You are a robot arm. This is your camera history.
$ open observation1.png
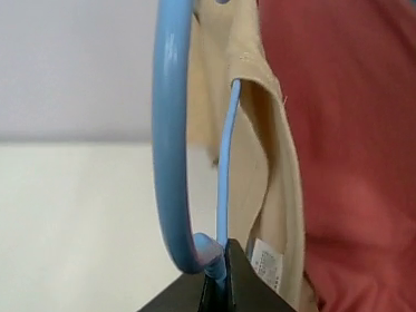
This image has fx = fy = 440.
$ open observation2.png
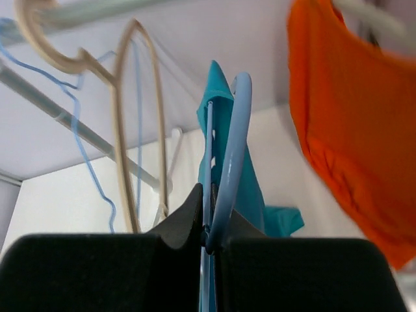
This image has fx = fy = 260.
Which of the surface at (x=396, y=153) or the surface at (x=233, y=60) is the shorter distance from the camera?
The surface at (x=396, y=153), it seems.
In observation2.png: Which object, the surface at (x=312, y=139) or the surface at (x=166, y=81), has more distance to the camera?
the surface at (x=166, y=81)
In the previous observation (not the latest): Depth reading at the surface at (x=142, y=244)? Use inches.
26.2 inches, roughly.
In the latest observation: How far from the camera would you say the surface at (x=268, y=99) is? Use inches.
The camera is 27.7 inches from the surface at (x=268, y=99).
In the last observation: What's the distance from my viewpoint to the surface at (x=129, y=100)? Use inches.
Roughly 26.0 inches from the viewpoint.
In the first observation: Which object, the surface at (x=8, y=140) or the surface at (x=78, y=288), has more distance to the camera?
That would be the surface at (x=8, y=140).
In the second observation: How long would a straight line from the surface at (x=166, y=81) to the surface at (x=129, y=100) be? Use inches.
Just about 4.7 inches.
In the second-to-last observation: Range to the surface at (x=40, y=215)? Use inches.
The depth is 29.6 inches.
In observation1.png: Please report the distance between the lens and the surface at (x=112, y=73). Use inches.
The surface at (x=112, y=73) sits about 27.4 inches away.
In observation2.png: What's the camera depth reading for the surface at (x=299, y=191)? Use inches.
The surface at (x=299, y=191) sits about 23.0 inches away.
